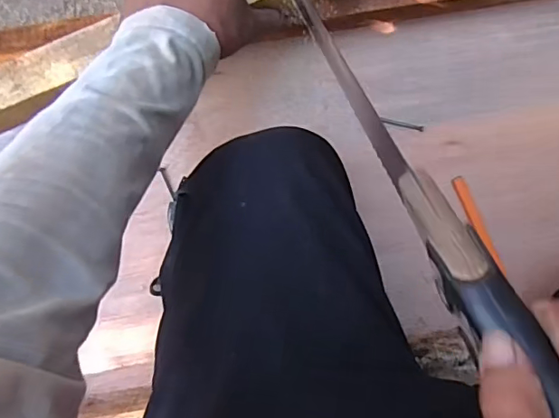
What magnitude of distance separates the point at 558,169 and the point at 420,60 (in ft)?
0.615

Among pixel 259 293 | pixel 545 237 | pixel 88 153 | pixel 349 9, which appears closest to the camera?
pixel 88 153

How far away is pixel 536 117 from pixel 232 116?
0.328m

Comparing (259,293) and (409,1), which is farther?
(409,1)

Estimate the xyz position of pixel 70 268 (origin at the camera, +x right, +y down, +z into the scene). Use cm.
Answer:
(-10.0, 2.7, 25.7)

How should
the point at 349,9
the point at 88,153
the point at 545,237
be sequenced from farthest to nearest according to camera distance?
the point at 545,237 > the point at 349,9 > the point at 88,153

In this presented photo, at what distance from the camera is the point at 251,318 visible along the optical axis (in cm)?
35.0

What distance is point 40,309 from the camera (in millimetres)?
234

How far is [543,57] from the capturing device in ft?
1.724

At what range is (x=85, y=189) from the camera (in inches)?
10.77

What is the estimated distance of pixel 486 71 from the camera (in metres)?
0.540

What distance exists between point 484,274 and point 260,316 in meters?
0.154

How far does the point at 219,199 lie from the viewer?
0.381m

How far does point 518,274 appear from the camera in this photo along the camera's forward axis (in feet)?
1.782

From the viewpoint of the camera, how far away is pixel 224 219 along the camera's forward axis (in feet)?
1.220

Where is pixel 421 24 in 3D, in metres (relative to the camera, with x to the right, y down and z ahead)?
(0.154, -0.201, 0.528)

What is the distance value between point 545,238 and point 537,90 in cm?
15.9

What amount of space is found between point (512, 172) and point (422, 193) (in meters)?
0.317

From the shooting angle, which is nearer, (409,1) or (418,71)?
(409,1)

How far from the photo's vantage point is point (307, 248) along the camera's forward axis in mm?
364

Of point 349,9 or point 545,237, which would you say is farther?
point 545,237

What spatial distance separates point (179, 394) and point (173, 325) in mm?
46

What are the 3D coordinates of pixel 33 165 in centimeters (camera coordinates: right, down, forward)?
(-12.5, -2.4, 27.0)
